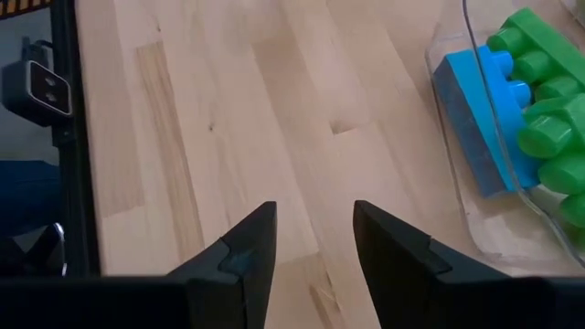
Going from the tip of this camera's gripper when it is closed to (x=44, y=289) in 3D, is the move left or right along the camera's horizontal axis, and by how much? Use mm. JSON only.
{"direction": "left", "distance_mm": 40}

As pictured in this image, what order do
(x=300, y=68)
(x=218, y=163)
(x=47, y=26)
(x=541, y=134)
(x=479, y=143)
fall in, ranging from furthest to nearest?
(x=47, y=26), (x=300, y=68), (x=218, y=163), (x=479, y=143), (x=541, y=134)

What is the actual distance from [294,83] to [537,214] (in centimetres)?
24.7

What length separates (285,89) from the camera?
0.30 meters

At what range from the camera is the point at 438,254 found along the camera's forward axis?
2.61 inches

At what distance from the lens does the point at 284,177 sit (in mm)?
274

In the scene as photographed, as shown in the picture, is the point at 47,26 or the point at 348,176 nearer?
the point at 348,176

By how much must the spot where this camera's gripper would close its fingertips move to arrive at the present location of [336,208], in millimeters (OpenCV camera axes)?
(28, 20, 153)

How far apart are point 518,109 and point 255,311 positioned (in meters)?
0.27

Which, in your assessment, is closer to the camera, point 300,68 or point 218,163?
point 218,163

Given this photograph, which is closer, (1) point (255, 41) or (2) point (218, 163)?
(2) point (218, 163)

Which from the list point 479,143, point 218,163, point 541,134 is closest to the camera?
point 541,134

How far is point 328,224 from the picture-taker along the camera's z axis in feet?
0.85

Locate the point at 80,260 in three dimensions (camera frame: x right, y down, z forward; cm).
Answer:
(-19.0, 8.5, 26.1)

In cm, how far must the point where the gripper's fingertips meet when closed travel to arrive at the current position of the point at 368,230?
1.8

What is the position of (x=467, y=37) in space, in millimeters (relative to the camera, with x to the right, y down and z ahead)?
(182, -133, 306)

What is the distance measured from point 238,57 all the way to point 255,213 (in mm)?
270

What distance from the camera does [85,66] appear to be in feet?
1.08

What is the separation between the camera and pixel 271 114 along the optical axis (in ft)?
0.97

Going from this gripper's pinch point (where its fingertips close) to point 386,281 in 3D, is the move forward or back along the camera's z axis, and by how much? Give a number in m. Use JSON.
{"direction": "back", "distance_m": 0.022}

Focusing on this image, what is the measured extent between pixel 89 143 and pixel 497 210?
15.49 inches

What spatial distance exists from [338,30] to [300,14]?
0.05 meters

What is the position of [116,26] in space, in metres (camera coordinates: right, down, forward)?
(-0.209, -0.164, 0.345)

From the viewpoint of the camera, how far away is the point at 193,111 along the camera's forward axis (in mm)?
302

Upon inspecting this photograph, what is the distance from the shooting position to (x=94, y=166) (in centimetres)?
29.2

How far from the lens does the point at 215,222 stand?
266 mm

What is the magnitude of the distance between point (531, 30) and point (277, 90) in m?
0.23
